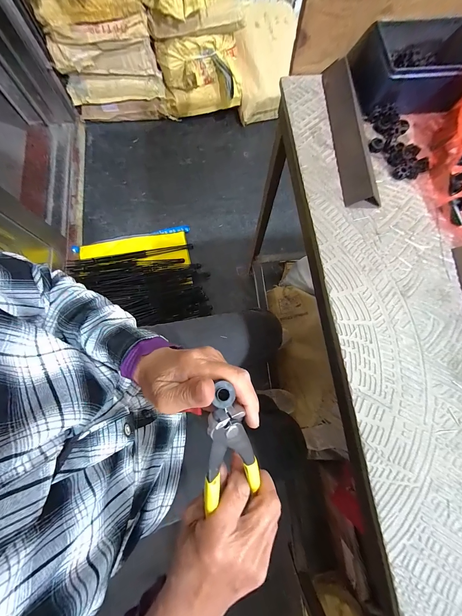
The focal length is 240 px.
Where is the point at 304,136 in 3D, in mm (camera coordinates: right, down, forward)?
(110, -256, 364)

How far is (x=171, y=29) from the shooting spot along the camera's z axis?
3.635 ft

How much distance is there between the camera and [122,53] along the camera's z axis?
1.13 m

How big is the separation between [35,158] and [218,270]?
52.26 inches

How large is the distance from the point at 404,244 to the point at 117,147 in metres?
1.66

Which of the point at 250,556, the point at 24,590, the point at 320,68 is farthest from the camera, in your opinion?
the point at 320,68

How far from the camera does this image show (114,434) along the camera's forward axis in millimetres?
254

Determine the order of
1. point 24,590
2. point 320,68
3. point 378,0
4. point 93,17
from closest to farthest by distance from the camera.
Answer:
point 24,590 < point 378,0 < point 320,68 < point 93,17

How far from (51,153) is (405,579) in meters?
2.06

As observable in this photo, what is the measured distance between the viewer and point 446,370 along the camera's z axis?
292mm

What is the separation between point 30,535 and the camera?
0.524 ft

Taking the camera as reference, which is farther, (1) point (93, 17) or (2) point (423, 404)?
(1) point (93, 17)

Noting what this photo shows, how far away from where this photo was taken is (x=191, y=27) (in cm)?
108.8

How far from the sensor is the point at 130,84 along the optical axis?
4.095ft

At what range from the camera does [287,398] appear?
2.847ft

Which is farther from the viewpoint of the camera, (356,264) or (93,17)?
(93,17)

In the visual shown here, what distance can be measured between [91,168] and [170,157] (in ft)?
1.45

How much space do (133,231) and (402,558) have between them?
135.1 cm

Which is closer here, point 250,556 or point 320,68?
point 250,556

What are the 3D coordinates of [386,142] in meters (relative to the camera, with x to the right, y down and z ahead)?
(0.227, -0.242, 0.356)

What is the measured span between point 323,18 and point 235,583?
0.64m

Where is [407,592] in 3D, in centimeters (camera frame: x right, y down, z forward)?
(17.5, 28.2, 24.1)

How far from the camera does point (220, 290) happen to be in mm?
1185
